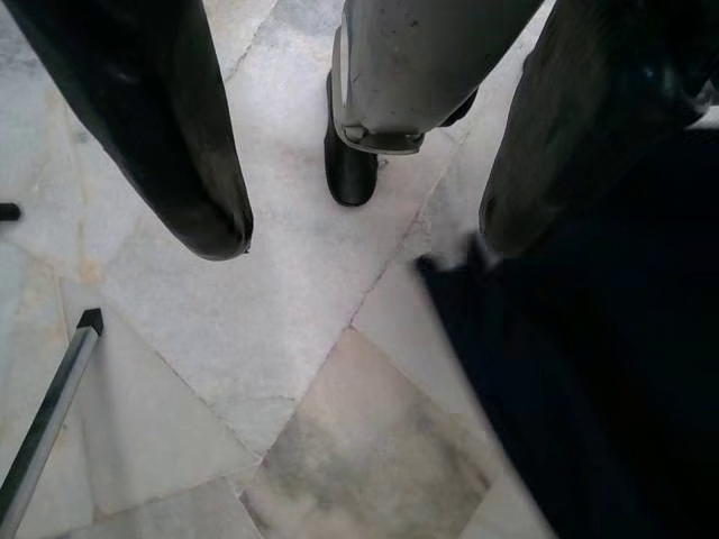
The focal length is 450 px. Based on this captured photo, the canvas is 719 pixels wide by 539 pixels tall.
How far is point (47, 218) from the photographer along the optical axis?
0.607 m

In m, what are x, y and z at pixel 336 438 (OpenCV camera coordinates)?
(-0.034, 0.229, 0.637)

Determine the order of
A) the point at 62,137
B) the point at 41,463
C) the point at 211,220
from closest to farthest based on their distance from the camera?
the point at 211,220, the point at 41,463, the point at 62,137

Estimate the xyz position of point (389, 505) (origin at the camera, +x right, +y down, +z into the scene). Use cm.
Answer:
(4.2, 33.0, 64.8)

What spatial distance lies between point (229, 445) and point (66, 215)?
0.386 metres

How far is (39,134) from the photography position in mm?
603

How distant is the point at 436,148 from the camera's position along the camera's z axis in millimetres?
632

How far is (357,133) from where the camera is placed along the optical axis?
0.332 m

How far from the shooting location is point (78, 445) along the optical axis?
2.021 feet

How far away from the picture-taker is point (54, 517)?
0.618 meters

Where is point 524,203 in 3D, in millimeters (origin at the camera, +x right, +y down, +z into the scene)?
(31, -14, 84)

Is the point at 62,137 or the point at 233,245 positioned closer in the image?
the point at 233,245

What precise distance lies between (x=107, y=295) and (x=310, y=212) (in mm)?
300

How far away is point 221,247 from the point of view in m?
0.089

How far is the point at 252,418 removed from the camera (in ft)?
2.063

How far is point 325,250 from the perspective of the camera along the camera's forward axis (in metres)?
0.627

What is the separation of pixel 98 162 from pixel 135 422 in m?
0.360

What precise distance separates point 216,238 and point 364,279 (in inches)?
21.51

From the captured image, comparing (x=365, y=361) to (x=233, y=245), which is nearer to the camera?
(x=233, y=245)

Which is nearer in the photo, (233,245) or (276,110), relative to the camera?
(233,245)

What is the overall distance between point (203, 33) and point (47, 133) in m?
0.680

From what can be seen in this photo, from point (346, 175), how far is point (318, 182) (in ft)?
0.216

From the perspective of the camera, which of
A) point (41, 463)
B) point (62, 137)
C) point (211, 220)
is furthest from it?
point (62, 137)
